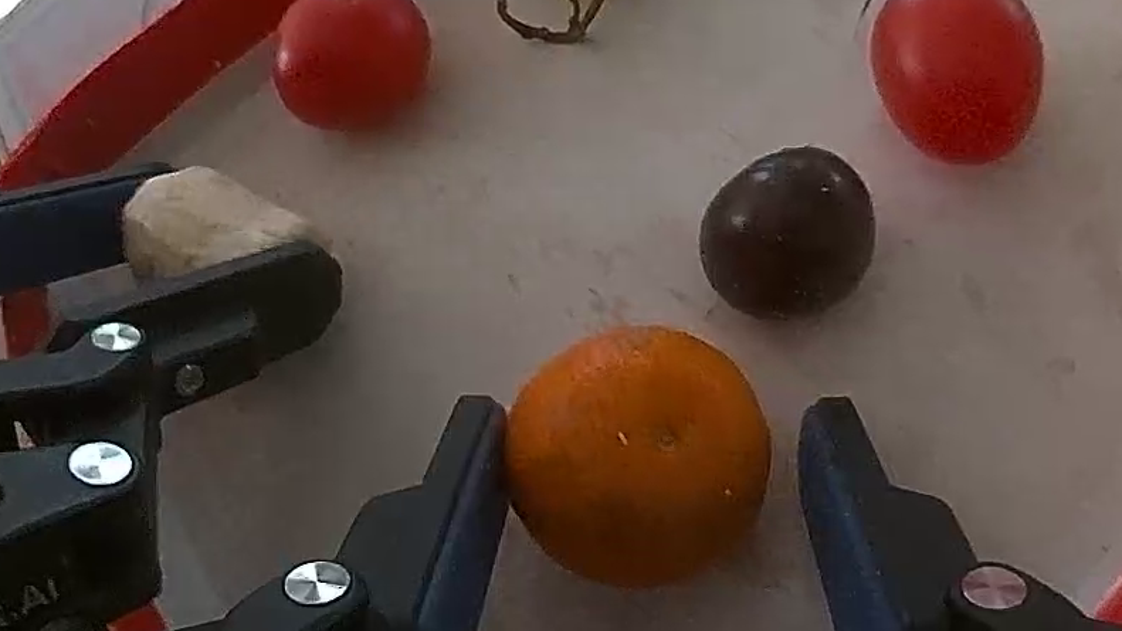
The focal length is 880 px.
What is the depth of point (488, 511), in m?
0.100
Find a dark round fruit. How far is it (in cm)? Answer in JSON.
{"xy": [789, 223], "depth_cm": 12.6}
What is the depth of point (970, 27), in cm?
13.3
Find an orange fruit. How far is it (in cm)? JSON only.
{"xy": [639, 440], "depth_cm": 10.3}
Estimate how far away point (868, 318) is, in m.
0.138
